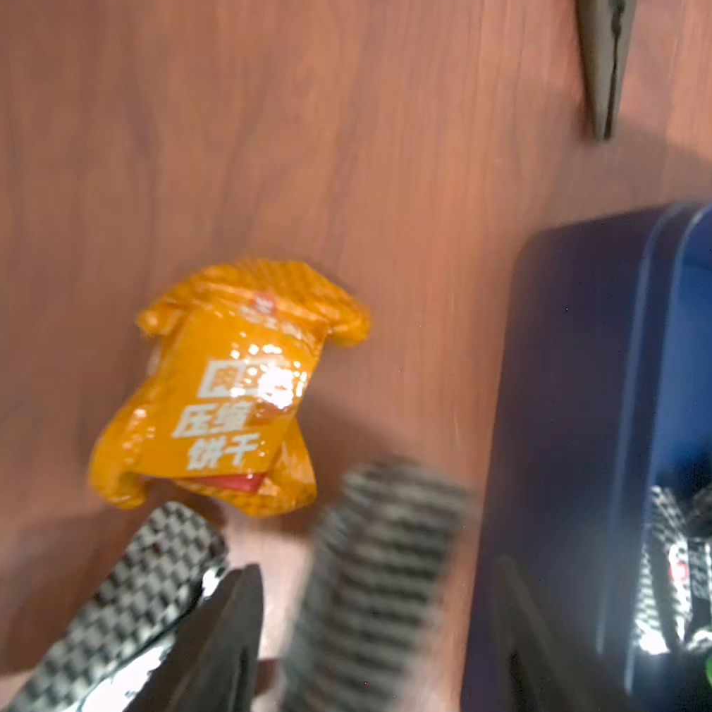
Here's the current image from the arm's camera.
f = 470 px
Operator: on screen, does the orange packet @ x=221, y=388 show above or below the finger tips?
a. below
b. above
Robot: b
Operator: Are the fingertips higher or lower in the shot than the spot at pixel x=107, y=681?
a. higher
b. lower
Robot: a
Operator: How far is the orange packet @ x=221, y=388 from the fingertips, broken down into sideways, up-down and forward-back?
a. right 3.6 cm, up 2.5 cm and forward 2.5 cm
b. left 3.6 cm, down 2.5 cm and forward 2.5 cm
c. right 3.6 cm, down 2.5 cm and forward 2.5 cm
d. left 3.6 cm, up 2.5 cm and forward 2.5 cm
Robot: d
